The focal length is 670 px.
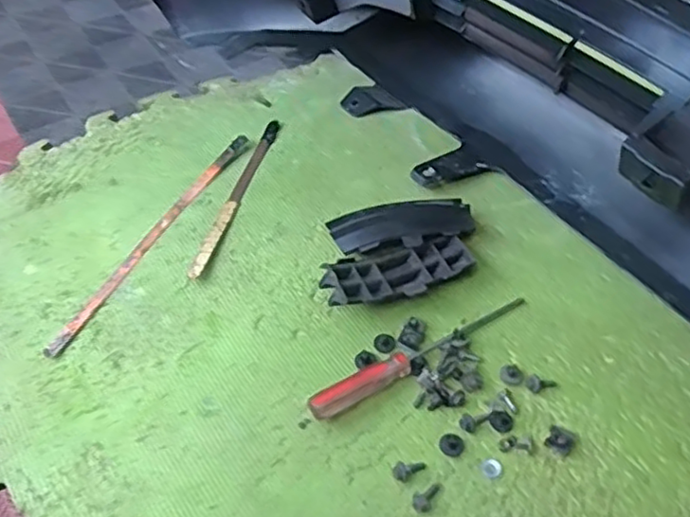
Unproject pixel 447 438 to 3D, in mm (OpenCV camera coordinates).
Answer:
(86, 150, 550)

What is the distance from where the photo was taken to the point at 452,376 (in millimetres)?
582

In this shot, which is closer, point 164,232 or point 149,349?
point 149,349

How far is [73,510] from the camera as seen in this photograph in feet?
1.87

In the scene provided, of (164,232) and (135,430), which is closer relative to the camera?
(135,430)

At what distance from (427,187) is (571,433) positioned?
0.997 feet

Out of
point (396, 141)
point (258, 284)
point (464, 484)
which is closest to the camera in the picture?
point (464, 484)

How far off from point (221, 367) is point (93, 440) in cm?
12.3

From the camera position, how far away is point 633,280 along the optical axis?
0.65 meters

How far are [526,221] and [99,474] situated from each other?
48.5cm

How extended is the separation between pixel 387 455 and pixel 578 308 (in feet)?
0.79

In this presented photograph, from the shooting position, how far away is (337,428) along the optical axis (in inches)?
22.48

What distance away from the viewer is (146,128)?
79.7cm

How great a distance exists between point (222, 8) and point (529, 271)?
24.93 inches

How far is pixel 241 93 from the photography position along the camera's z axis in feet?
2.77

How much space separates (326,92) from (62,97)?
1.89 meters

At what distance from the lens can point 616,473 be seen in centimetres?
52.3

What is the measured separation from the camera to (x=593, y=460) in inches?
20.89

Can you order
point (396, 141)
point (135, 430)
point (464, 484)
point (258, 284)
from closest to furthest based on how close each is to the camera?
point (464, 484), point (135, 430), point (258, 284), point (396, 141)

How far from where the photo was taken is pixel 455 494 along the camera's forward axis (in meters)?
0.53

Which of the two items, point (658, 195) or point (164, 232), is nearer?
point (658, 195)

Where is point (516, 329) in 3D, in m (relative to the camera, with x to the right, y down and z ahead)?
(0.161, 0.067, 0.617)

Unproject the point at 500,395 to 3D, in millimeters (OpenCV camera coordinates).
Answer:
(135, 118, 569)
